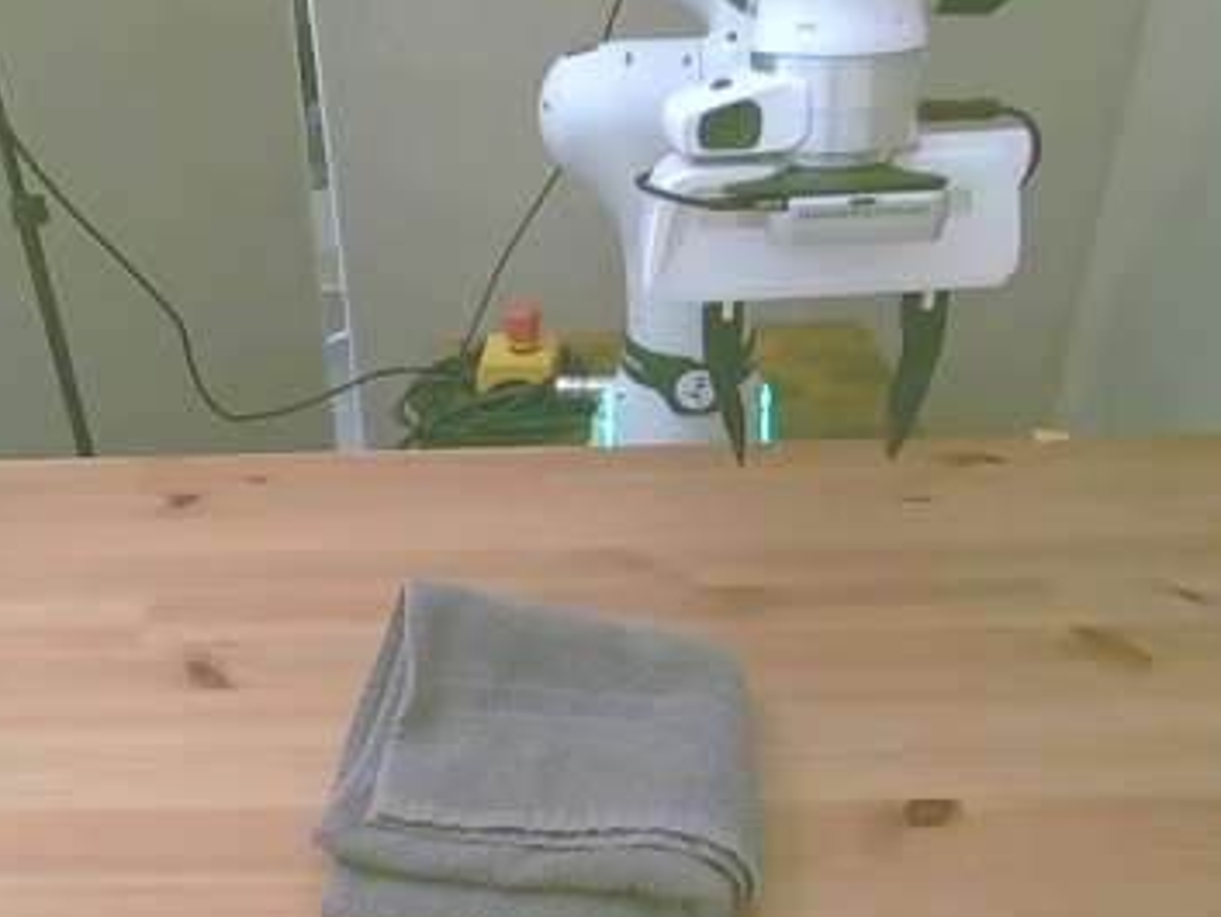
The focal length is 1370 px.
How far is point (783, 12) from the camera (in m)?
0.65
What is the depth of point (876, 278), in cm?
71.8
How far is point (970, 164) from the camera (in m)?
0.69
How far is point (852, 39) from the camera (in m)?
0.64
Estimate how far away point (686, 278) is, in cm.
71.9
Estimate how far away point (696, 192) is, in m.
0.69
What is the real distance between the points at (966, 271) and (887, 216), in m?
0.05
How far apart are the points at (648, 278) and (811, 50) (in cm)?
13.6
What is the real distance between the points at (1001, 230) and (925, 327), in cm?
6.2
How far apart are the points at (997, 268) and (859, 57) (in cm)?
13.7
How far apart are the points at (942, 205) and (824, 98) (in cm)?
9.6
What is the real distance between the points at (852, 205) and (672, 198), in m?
0.09
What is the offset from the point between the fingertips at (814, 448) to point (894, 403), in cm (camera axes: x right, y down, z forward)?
3.9, -2.3, -2.1
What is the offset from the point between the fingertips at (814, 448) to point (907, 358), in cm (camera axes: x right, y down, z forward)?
4.2, -4.6, -3.7
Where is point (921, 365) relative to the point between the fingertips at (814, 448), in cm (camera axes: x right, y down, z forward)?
5.0, -4.3, -3.5
